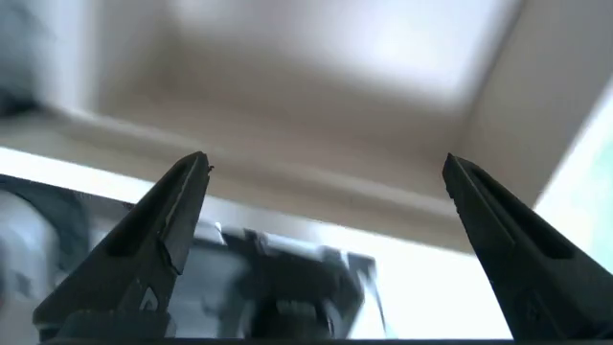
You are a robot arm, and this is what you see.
The nearer to the camera, of the point at (568, 24) and the point at (182, 64), is the point at (568, 24).
From the viewpoint of this photo, the point at (40, 149) is 0.195 metres away.
The distance between the lens and the point at (499, 164) is 0.282 metres.
